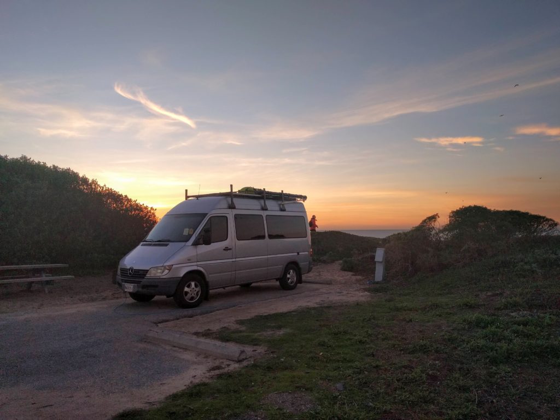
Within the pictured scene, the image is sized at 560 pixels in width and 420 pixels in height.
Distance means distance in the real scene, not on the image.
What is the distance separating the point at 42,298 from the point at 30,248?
13.4 feet

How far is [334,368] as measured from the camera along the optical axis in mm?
5316

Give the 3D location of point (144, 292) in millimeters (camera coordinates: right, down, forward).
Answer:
(-3060, 1853, 9656)

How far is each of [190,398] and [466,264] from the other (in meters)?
10.4

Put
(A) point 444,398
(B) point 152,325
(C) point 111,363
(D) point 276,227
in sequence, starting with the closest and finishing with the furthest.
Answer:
(A) point 444,398
(C) point 111,363
(B) point 152,325
(D) point 276,227

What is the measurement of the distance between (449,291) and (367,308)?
2.57m

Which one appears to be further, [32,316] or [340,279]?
[340,279]

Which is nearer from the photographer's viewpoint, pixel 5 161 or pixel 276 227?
pixel 276 227

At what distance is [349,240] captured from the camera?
83.3 feet

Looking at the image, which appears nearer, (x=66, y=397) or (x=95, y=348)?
(x=66, y=397)

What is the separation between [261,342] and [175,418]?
2748mm

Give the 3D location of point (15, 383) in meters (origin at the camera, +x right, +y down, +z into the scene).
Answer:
(-3.26, 2.13, 5.28)

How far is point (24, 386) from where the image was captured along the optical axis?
5.14 metres

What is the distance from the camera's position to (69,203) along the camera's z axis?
17094 millimetres

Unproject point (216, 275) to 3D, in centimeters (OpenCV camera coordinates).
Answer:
(-159, 165, 1072)

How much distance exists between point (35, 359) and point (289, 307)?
5488 millimetres

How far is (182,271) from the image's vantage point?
388 inches

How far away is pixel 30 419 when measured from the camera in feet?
13.8

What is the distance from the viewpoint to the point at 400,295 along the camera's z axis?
1114 cm

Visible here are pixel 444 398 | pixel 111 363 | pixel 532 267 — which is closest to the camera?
pixel 444 398

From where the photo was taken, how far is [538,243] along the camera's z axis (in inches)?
514

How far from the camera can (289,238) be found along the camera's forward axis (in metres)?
13.3

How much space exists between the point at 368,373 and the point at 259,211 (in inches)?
304
